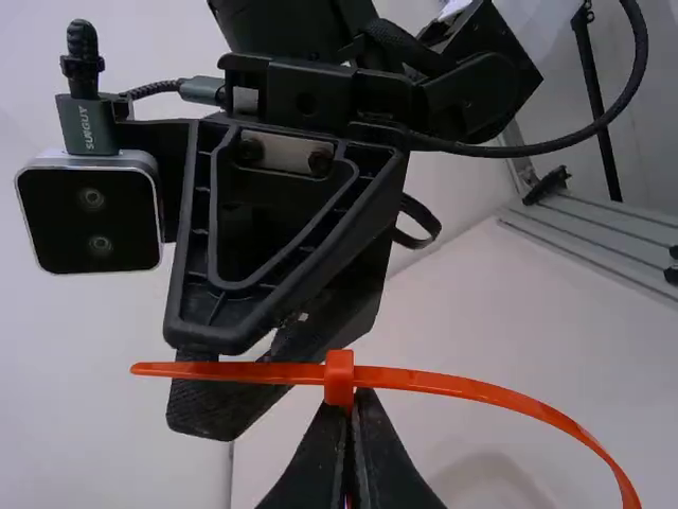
(1) Which object lies further away from the lens, the spot at (52, 181) or the spot at (60, 443)?
(A) the spot at (52, 181)
(B) the spot at (60, 443)
Solution: B
(2) Which is the more faraway one, the spot at (241, 111) or the spot at (172, 446)?
(A) the spot at (172, 446)
(B) the spot at (241, 111)
Solution: A
(3) Distance of the spot at (360, 350) from the lens?
(A) 78.4 centimeters
(B) 322.9 centimeters
(C) 38.7 centimeters
(D) 159.1 centimeters
Solution: A
(4) Check: the spot at (371, 287) nearer than 8 centimeters to camera?
(A) No
(B) Yes
Solution: A
(5) How far is the spot at (354, 265) from me, looking through this camera?
(A) 14.4 centimeters
(B) 7.8 centimeters
Solution: A
(6) Let me check the distance from the spot at (371, 287) to the spot at (52, 181).
(A) 17.9 centimeters
(B) 29.3 centimeters
(C) 10.9 centimeters
Solution: C
(7) How much distance lies between the spot at (60, 443) and the spot at (354, 265), point to point?
(A) 480.3 centimeters
(B) 223.1 centimeters
(C) 103.6 centimeters
(D) 48.1 centimeters
Solution: D
